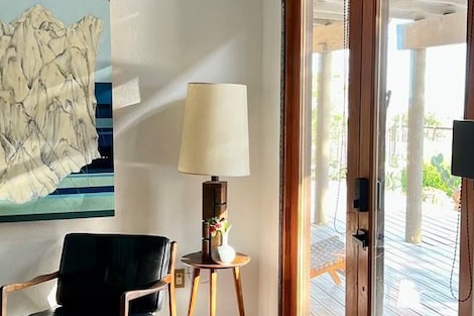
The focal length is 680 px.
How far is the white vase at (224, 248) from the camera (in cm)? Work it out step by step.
Opposite edges: (223, 231), (223, 266)
Actual size: about 19.0 cm
Apparent size = 266 - 231 = 35 px
Depth = focal length * actual size / apparent size = 680 * 19.0 / 35 = 369.1 cm
